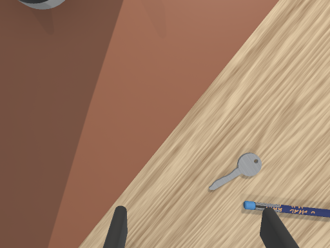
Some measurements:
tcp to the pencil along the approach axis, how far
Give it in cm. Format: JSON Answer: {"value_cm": 8.3}
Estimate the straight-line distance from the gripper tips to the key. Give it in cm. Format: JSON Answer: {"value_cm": 11.0}
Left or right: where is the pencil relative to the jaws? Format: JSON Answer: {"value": "right"}
